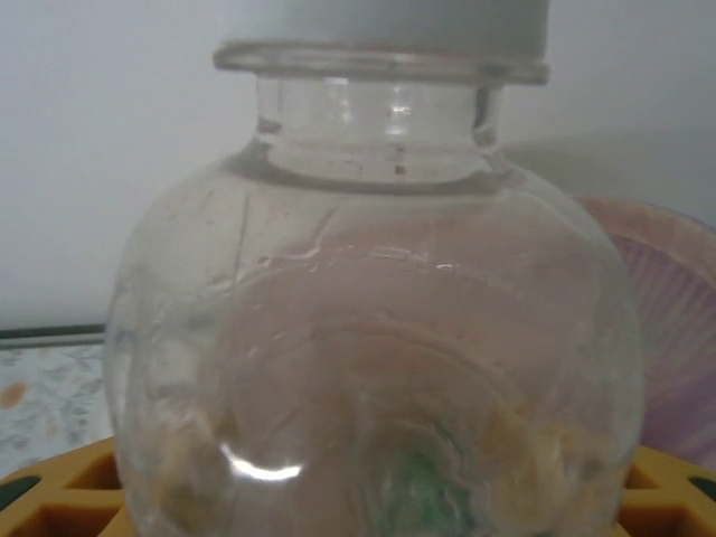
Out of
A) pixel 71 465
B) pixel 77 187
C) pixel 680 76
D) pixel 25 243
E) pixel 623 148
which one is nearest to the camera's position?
pixel 71 465

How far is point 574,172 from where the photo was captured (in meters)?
0.39

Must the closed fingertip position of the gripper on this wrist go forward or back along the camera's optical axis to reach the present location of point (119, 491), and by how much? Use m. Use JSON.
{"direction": "back", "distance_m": 0.032}

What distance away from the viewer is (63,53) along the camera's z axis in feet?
1.07

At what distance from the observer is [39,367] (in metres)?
0.63

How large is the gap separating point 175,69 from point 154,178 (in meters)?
0.13

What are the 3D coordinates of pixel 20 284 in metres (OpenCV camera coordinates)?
(-0.474, 0.024, 0.611)

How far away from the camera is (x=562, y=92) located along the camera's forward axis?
0.33 metres

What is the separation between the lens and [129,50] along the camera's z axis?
12.63 inches

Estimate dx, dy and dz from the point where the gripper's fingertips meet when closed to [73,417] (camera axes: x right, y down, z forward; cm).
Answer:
(-37.3, 16.2, 47.5)

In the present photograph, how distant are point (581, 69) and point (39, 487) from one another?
36.4 cm

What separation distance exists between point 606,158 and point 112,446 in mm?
413

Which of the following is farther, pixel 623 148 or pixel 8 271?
pixel 8 271

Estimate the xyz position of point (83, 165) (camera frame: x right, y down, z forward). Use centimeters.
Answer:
(-26.3, -9.8, 41.7)

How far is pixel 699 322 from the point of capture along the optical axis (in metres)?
0.21

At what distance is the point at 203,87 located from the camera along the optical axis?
1.123ft

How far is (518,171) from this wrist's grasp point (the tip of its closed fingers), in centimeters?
35.2

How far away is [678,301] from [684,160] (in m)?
0.23

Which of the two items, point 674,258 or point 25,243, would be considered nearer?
point 674,258

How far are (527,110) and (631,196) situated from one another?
155 millimetres

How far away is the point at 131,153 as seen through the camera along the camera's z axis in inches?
15.82

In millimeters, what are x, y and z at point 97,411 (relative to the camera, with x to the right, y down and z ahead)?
(-339, 186, 567)

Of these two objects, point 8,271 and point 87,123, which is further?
point 8,271

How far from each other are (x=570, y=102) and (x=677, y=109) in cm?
8.1

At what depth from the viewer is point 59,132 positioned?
0.39m

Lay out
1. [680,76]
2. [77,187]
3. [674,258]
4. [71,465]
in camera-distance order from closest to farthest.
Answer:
[71,465] → [674,258] → [680,76] → [77,187]

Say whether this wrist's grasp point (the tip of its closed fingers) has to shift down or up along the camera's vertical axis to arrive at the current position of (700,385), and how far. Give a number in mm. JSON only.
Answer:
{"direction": "down", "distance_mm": 24}
